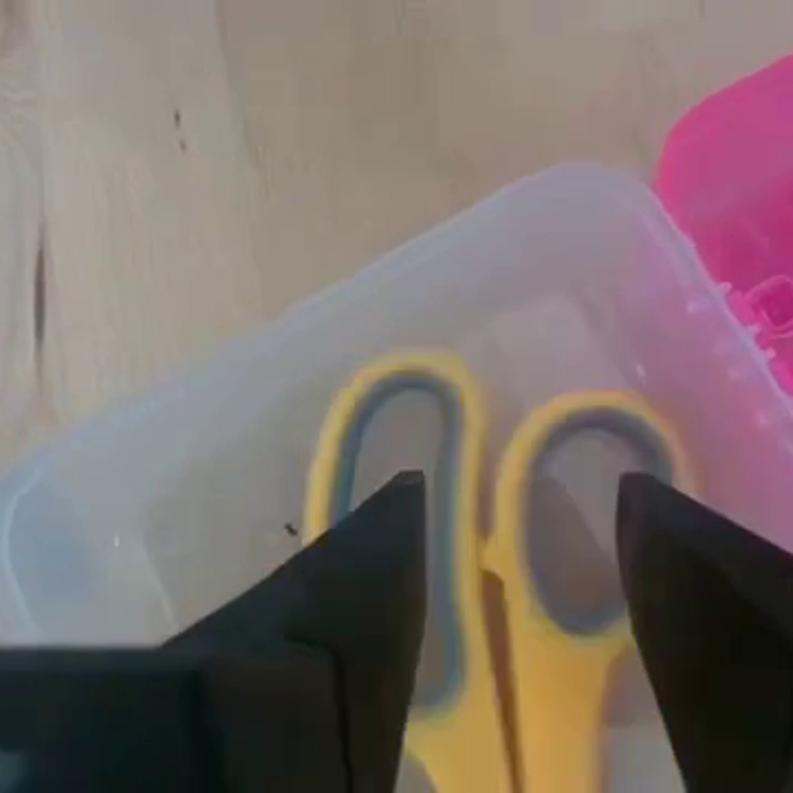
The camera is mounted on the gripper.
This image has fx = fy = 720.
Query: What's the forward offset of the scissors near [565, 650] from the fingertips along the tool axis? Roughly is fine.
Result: Approx. 0.01m.
